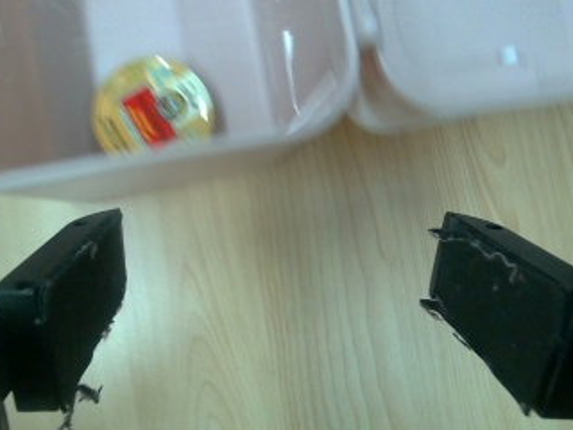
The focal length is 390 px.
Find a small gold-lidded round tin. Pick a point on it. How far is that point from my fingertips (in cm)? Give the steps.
Where the fingertips would meet: at (270, 237), depth ≈ 11.2 cm
Small gold-lidded round tin: at (151, 104), depth ≈ 24.2 cm
Ahead = object depth - fingertip depth = 24.2 - 11.2 = 13.0 cm
Right of the fingertips ≈ -6.3 cm
Down from the fingertips ≈ -7.5 cm
Distance = √(ahead² + right² + down²) = √(13.0² + (-6.3)² + (-7.5)²) = 16.3 cm
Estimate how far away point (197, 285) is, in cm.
25.1
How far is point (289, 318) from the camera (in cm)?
25.4
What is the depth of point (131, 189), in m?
0.232
